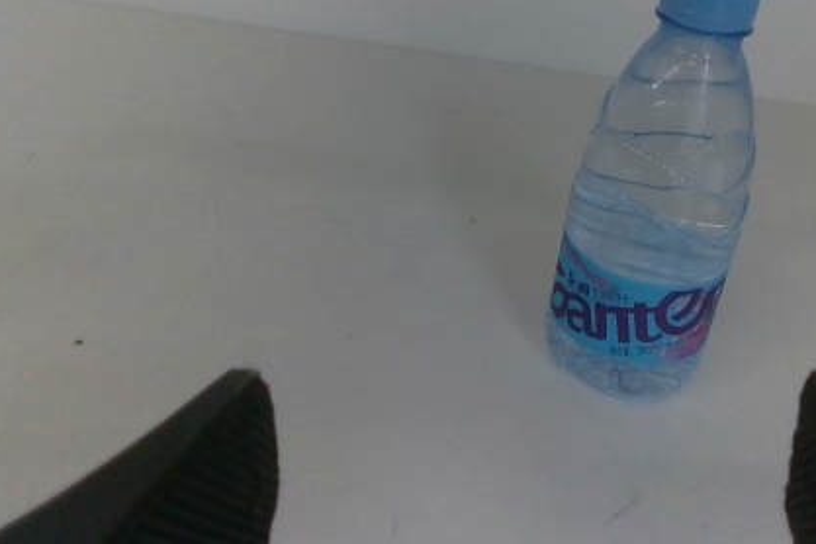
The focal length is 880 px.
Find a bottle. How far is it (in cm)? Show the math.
Location: (660, 184)
Edge pixels: (584, 160), (745, 201)
Apparent span = √((745 - 584)² + (201 - 160)²) = 166 px
Real span ≈ 5.8 cm
Distance = focal length × real span / apparent span = 880 × 5.8 / 166 = 30.7 cm
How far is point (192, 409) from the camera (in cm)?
10.2
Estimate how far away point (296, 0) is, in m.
0.62
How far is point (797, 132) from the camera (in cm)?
61.0
